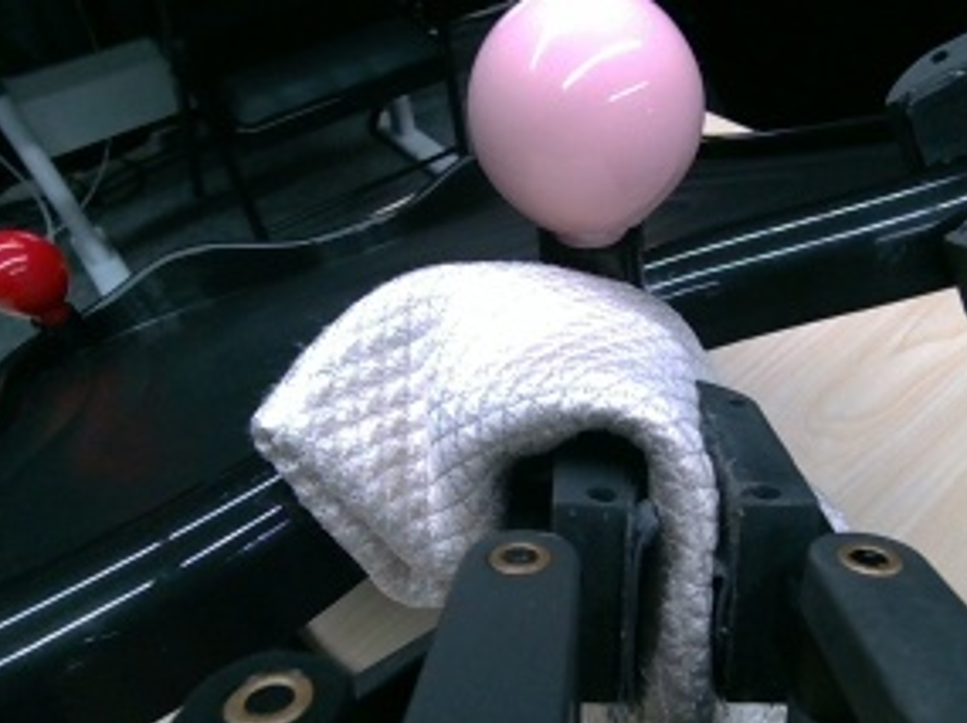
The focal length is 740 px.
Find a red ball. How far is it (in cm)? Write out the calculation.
Pixel: (15, 259)
Endpoints: (18, 232), (18, 313)
Apparent size = 313 - 232 = 81 px
True size: about 3.1 cm
Depth = focal length * true size / apparent size = 740 * 3.1 / 81 = 28.3 cm
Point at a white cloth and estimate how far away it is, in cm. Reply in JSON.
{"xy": [490, 358], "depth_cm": 8.9}
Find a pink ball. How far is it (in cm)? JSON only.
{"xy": [585, 93], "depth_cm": 8.8}
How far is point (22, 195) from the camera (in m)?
1.659
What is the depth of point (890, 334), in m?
0.430
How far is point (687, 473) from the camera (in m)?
0.085
